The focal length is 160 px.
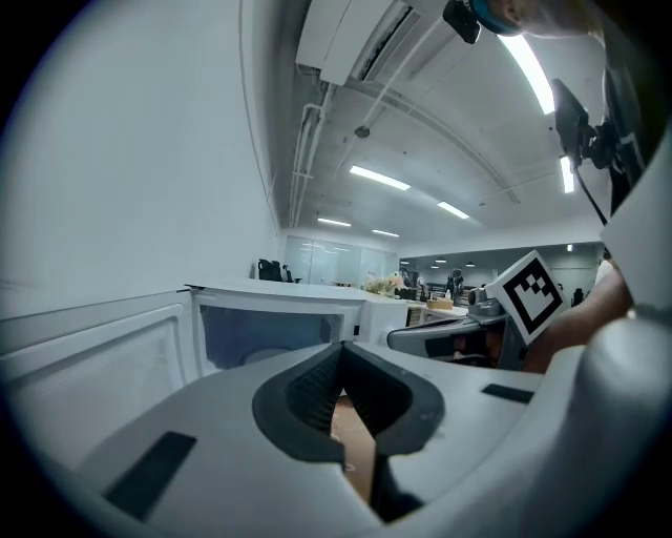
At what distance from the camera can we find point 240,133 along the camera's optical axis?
0.815 metres

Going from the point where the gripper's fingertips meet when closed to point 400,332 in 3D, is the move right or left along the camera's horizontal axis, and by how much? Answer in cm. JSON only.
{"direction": "right", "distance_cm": 6.1}

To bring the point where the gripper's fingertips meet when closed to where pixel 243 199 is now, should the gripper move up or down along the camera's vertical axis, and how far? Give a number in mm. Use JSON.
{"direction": "up", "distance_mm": 672}

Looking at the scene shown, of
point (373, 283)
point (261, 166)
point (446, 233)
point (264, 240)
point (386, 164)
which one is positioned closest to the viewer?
point (373, 283)

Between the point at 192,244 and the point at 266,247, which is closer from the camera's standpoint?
the point at 192,244

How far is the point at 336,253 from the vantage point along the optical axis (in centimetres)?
545.2

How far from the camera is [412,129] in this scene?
2.057 meters

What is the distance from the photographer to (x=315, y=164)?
3.377 meters

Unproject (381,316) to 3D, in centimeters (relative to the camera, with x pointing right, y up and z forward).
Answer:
(8.7, -10.1, 30.6)

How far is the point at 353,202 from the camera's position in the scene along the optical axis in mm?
5038

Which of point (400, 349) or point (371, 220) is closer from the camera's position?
point (400, 349)

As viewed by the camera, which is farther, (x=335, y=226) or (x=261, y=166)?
(x=335, y=226)

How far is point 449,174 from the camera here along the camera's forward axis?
2913mm

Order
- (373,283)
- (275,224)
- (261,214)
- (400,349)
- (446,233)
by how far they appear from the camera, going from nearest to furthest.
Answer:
(400,349)
(373,283)
(261,214)
(275,224)
(446,233)

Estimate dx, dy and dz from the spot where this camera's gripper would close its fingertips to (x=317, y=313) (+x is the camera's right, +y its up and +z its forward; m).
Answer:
(-0.048, -0.037, 0.188)

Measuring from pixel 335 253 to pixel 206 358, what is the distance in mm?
5250

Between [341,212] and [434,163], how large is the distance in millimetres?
3379

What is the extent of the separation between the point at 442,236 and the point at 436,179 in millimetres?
2697

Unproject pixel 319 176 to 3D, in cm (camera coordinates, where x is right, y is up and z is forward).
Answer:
(-49.0, 239.5, 382.2)

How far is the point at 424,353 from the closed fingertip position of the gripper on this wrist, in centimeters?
9.4

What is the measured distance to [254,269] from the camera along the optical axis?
7.127ft

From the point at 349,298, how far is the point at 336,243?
5214 millimetres

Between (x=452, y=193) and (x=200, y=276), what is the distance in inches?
205.17

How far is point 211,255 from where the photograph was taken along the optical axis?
0.849 meters

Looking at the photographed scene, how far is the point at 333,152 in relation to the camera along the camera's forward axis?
2.955 m

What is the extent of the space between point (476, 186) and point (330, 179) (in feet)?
12.419

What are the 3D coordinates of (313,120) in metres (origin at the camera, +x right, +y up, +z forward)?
(-0.289, 1.702, 1.438)
